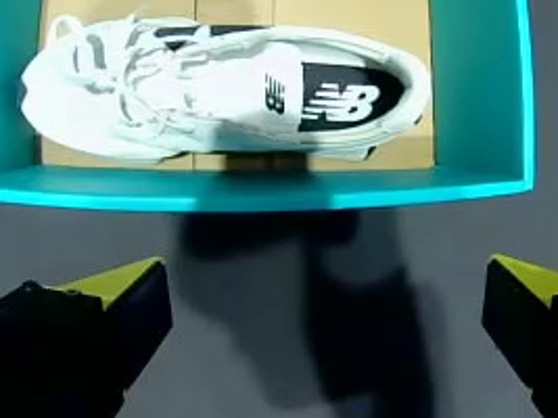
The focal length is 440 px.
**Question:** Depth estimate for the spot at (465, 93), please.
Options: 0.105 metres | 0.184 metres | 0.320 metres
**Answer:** 0.320 metres

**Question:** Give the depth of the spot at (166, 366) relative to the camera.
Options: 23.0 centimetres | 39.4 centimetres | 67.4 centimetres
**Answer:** 39.4 centimetres

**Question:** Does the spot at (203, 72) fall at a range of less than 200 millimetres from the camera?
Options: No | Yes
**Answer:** No

